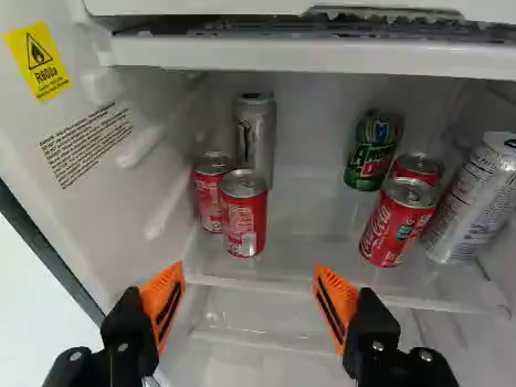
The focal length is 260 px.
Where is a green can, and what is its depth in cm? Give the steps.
Pixel: (379, 128)
Opposite edges: (363, 190), (383, 111)
Size in pixels = √((383 − 363)² + (190 − 111)²) = 81 px
Actual size ≈ 12.4 cm
Distance from the camera = focal length × actual size / size in pixels = 260 × 12.4 / 81 = 39.8 cm
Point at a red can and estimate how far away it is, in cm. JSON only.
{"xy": [404, 209], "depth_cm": 27.3}
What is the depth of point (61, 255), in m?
0.18
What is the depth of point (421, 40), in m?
0.15
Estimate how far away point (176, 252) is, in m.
0.34
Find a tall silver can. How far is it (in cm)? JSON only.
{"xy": [254, 108], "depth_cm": 35.1}
